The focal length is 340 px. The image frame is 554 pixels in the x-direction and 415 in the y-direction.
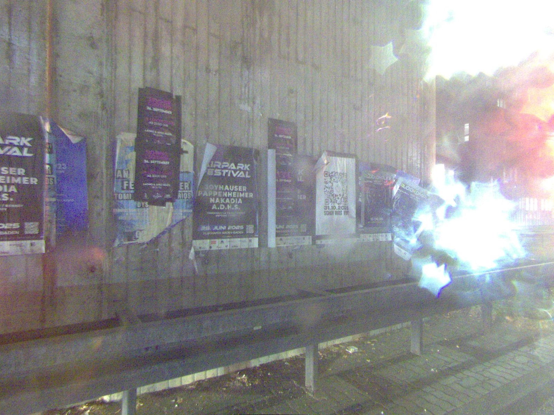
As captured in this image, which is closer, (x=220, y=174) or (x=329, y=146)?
(x=220, y=174)

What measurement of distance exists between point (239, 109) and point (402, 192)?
210 cm

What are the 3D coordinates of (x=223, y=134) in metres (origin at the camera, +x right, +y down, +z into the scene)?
(-0.45, -0.59, 2.85)

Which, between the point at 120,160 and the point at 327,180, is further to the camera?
the point at 327,180

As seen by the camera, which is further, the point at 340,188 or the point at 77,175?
the point at 340,188

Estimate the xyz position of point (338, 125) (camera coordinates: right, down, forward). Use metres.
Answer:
(0.63, -0.82, 3.57)

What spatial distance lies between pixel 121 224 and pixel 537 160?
65.1m

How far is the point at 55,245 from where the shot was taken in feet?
7.12

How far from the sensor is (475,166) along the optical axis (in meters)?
43.4

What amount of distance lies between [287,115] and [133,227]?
169cm

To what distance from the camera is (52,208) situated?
220 cm

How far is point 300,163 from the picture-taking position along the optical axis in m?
3.24

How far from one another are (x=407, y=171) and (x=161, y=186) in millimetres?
2965

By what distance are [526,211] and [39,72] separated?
61774mm

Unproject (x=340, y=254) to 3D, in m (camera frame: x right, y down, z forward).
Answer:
(0.66, 0.47, 3.56)

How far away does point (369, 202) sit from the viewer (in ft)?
12.6

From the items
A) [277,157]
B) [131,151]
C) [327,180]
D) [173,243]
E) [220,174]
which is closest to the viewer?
[131,151]

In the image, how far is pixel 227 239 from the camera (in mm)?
2847

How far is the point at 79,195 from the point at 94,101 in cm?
64

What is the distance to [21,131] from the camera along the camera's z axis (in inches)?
81.6

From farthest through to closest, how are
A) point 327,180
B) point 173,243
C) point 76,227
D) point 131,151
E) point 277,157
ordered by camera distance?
point 327,180 > point 277,157 > point 173,243 > point 131,151 > point 76,227

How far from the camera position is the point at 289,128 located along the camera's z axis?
320cm

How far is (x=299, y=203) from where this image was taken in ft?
10.7
